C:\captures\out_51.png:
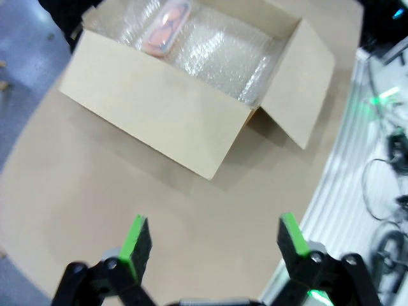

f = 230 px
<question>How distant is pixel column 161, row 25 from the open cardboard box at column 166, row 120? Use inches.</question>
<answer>around 9.5 inches</answer>
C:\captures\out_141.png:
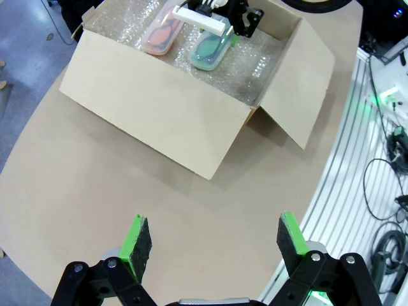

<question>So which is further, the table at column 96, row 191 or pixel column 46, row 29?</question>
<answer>pixel column 46, row 29</answer>
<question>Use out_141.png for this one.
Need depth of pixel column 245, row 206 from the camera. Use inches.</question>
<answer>around 15.9 inches</answer>
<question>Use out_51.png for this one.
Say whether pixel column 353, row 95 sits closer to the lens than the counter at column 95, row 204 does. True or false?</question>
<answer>false</answer>
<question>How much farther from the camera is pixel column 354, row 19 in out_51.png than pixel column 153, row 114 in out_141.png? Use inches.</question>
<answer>7.6 inches</answer>
